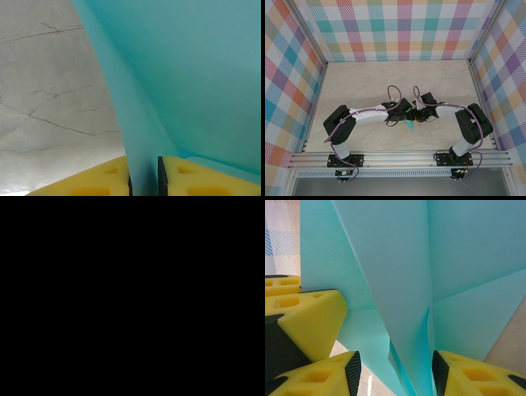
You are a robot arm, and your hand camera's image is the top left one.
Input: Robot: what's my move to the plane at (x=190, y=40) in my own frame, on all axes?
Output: 0.8 in right, then 1.1 in up, then 2.1 in forward
